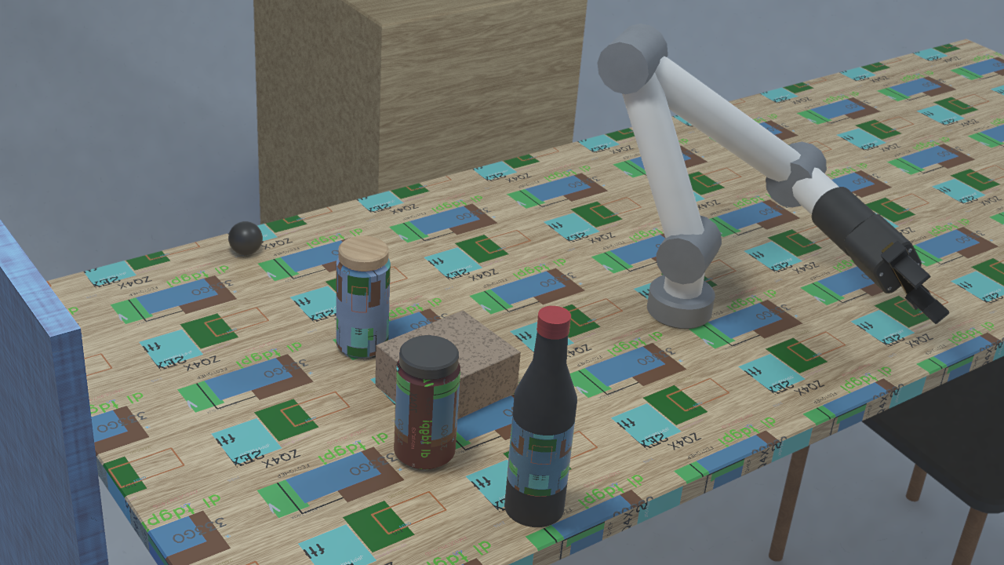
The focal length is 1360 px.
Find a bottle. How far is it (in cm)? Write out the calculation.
Position in the image: (542, 427)
Opposite edges: (512, 413), (574, 419)
Size in the image = √((574 - 512)² + (419 - 413)²) = 62 px
True size ≈ 5.9 cm
Depth = focal length × true size / size in the image = 1360 × 5.9 / 62 = 129.4 cm
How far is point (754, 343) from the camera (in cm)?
163.6
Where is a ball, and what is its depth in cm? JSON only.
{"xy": [245, 238], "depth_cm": 169.8}
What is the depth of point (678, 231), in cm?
160.1
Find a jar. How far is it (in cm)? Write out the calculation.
Position in the image: (427, 402)
Opposite edges: (424, 469), (429, 335)
Size in the image = √((429 - 424)² + (469 - 335)²) = 134 px
True size ≈ 13.8 cm
Depth = focal length × true size / size in the image = 1360 × 13.8 / 134 = 140.1 cm
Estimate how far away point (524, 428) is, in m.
1.281
